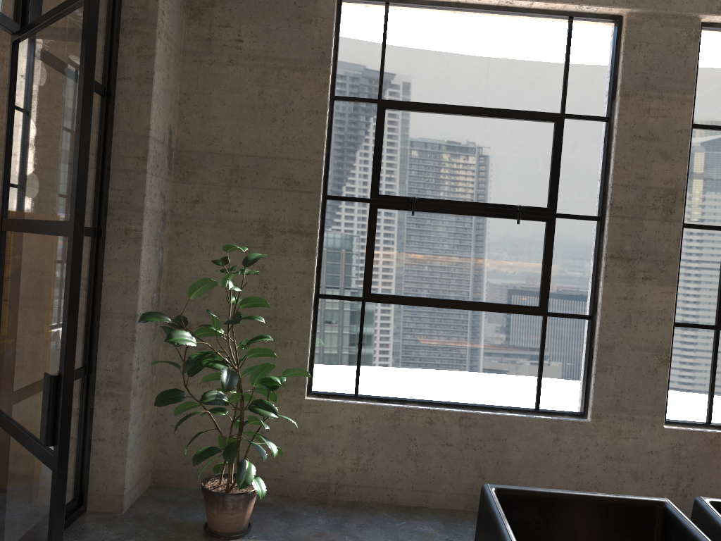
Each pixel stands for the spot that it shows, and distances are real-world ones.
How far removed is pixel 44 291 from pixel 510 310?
2716mm

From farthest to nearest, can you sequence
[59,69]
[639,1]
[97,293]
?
[639,1] > [97,293] > [59,69]

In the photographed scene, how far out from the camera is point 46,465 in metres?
2.05

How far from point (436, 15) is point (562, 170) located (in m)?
1.25

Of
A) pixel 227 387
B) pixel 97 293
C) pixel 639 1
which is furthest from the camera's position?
pixel 639 1

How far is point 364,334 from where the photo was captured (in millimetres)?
3963

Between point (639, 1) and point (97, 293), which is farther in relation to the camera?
point (639, 1)

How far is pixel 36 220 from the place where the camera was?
2.21 m

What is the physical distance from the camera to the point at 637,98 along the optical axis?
3847 millimetres

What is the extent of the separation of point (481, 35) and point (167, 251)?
238 centimetres

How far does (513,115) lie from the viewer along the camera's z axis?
392 centimetres

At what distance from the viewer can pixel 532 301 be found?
13.0 feet

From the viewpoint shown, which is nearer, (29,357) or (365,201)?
(29,357)

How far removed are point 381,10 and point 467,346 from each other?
2175 mm

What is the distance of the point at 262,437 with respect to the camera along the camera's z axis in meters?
3.22

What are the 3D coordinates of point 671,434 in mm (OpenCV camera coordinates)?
(1939, 1025, 3894)

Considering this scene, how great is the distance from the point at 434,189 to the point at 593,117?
1.10m

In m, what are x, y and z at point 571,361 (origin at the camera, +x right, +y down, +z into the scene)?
(1.34, 0.57, 3.96)

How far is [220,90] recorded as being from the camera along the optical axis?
3.86 metres

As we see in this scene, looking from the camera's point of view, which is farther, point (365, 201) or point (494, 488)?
point (365, 201)

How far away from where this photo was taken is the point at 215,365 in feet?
11.1

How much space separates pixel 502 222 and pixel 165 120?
7.01ft

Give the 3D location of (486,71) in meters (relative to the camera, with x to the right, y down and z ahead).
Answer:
(0.79, -1.25, 3.92)
